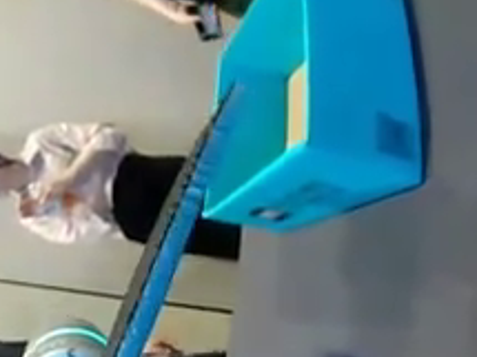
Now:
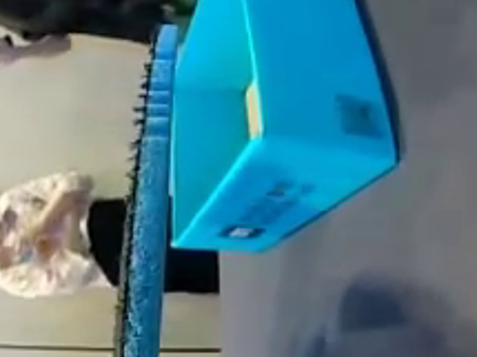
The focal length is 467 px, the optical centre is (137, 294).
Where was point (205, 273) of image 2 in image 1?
[227, 242]
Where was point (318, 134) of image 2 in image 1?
[354, 148]
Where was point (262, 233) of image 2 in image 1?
[288, 218]
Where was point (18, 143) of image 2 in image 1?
[53, 85]
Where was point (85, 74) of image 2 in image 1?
[127, 21]
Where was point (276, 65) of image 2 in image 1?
[326, 78]
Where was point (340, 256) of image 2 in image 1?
[356, 253]
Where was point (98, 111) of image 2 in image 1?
[136, 63]
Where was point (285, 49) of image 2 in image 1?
[336, 64]
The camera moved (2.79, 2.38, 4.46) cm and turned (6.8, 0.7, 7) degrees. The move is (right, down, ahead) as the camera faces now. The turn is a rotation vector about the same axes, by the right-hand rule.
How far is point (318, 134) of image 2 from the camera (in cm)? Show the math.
Match in image 1: (354, 148)
Lens distortion: too large to triangulate
Depth by eye ~ 35.8 cm
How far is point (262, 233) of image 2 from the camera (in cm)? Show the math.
Match in image 1: (288, 218)
Lens distortion: too large to triangulate
Depth by eye ~ 61.6 cm
